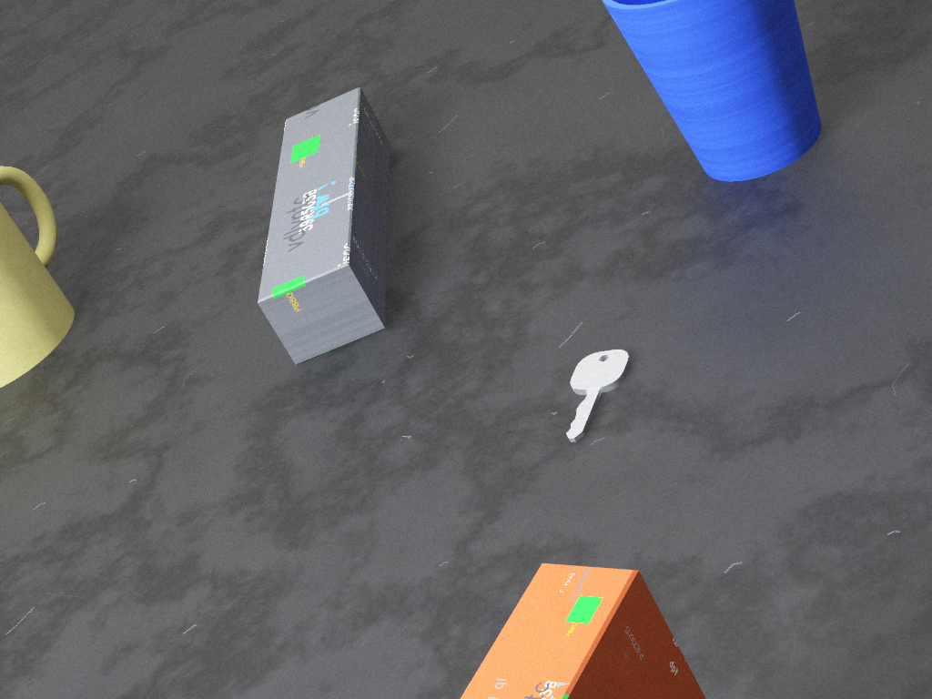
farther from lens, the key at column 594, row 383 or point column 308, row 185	point column 308, row 185
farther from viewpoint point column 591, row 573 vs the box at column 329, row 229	the box at column 329, row 229
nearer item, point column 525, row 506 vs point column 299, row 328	point column 525, row 506
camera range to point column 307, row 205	0.778 m
